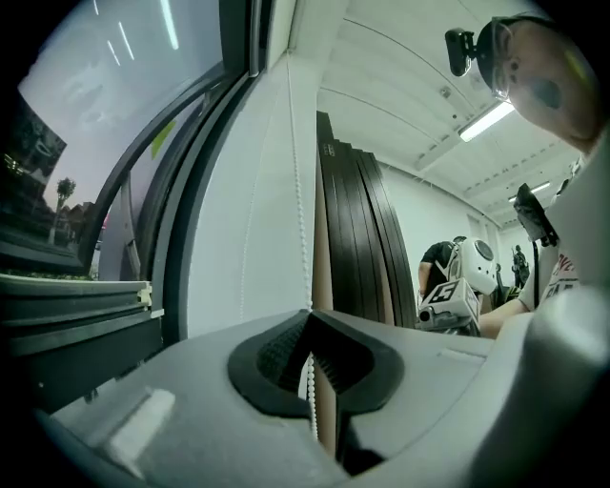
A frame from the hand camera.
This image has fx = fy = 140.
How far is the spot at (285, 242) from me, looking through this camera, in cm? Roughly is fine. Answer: 29cm.
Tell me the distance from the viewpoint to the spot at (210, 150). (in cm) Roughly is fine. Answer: 26cm.
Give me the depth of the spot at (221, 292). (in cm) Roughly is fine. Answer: 24cm.
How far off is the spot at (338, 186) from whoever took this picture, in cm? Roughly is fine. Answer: 40cm.
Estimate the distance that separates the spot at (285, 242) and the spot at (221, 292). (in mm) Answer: 158mm.
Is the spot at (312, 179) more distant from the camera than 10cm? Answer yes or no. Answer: Yes.
